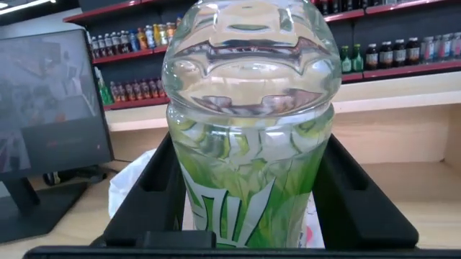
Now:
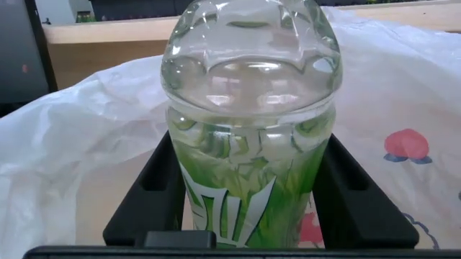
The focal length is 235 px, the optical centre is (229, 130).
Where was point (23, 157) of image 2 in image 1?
[128, 188]
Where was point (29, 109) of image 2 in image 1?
[128, 170]
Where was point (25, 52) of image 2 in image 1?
[101, 140]
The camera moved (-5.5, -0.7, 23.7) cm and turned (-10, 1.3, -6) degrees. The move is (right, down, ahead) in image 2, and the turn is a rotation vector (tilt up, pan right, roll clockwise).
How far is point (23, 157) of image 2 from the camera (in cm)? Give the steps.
Match in image 1: (128, 188)
Lens distortion: small
With the camera's turn undone = (128, 188) rotated by (10, -1.3, 6) degrees = (121, 135)
Parallax in x = 121 - 23 = 98 px
Pixels from centre = 121 - 229 = -108 px
Depth = (focal length * move right - pixels from centre * move ahead) / parallax = (235 * (-5.5) - (-108) * 23.7) / 98 = (-1292.5 - (-2559.6)) / 98 = 1267.1 / 98 = 12.9 cm
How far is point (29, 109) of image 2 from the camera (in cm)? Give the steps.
Match in image 1: (128, 170)
Lens distortion: small
With the camera's turn undone = (128, 170) rotated by (10, -1.3, 6) degrees = (121, 118)
Parallax in x = 121 - 29 = 92 px
Pixels from centre = 121 - 229 = -108 px
Depth = (focal length * move right - pixels from centre * move ahead) / parallax = (235 * (-5.5) - (-108) * 23.7) / 92 = (-1292.5 - (-2559.6)) / 92 = 1267.1 / 92 = 13.8 cm
